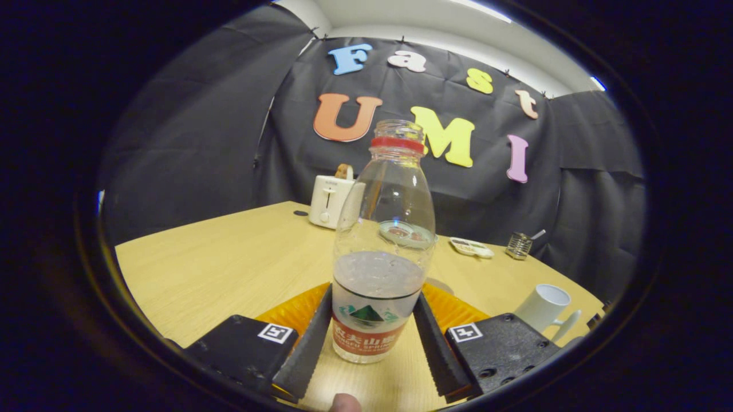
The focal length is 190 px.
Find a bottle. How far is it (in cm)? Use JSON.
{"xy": [385, 226], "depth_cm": 9.5}
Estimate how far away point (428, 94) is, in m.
0.763
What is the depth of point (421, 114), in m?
0.778
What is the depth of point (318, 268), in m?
0.309
